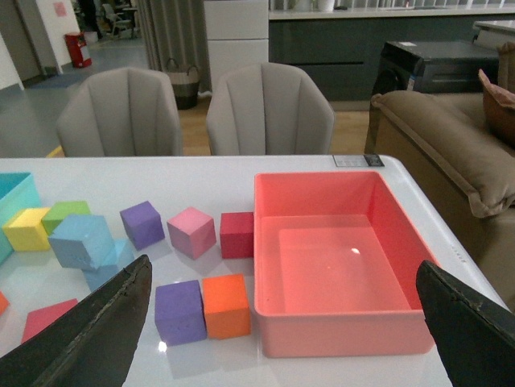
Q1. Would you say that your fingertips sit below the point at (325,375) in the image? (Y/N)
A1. N.

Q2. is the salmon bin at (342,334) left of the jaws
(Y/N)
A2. N.

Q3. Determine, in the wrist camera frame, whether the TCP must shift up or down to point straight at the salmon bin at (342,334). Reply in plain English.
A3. Should be down.

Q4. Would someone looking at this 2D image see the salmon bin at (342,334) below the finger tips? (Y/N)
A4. Y.

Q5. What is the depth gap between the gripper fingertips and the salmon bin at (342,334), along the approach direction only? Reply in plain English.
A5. 17.8 cm.

